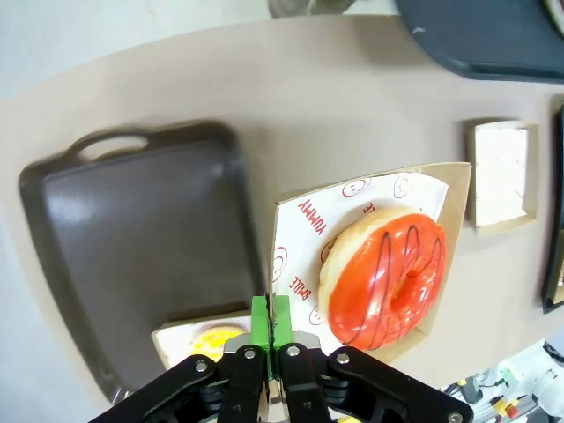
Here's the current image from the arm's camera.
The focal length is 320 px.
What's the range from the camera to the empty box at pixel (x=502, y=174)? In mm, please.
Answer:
Approximately 367 millimeters.
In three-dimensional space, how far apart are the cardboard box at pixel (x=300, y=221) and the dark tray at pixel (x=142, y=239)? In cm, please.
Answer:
Close to 27.1 centimeters.
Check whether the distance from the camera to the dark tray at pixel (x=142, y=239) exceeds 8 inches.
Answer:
yep
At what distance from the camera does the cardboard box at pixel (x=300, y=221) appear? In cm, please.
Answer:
I'd say 13.8 centimeters.
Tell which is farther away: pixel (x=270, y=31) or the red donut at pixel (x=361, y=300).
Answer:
Probably pixel (x=270, y=31).
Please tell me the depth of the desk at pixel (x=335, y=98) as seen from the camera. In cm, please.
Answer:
Around 32.8 centimeters.
